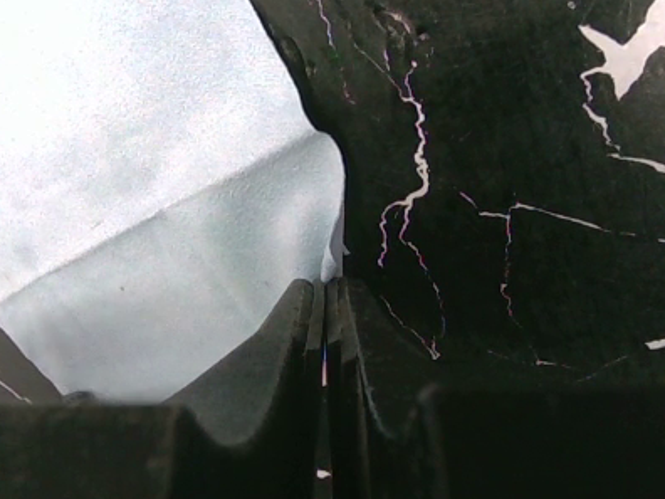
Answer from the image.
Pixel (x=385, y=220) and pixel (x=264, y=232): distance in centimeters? 3.0 centimeters.
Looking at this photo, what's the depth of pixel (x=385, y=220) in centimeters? 14.5 centimeters.
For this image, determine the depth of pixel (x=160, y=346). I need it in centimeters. 19.3 centimeters.
